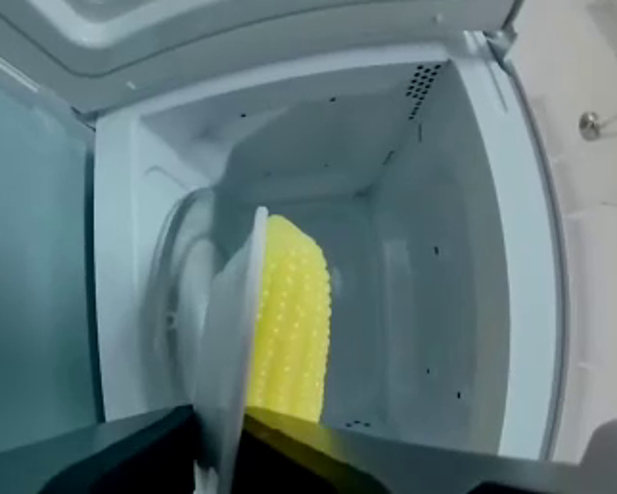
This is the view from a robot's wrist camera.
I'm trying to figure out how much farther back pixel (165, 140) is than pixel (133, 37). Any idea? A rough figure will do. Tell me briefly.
About 7 centimeters further away.

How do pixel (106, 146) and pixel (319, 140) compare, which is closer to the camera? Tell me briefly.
Looks like pixel (106, 146).

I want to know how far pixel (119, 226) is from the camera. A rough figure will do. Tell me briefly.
Depth: 13 centimeters.

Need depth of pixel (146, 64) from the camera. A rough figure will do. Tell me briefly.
About 11 centimeters from the camera.

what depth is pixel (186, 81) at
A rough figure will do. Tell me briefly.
Estimated at 13 centimeters.

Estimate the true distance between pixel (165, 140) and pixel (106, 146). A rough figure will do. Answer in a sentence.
The distance is about 4 centimeters.

